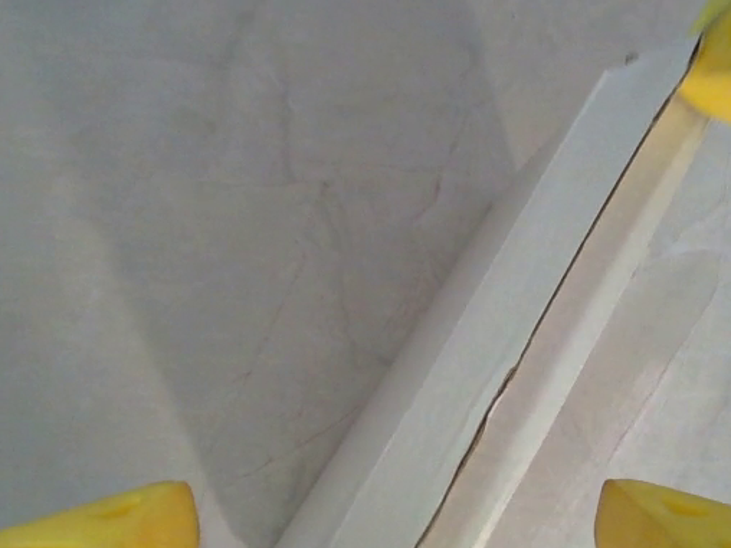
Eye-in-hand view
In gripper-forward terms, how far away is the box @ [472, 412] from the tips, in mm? About 38 millimetres
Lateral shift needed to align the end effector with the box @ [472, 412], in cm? Right 1.8 centimetres
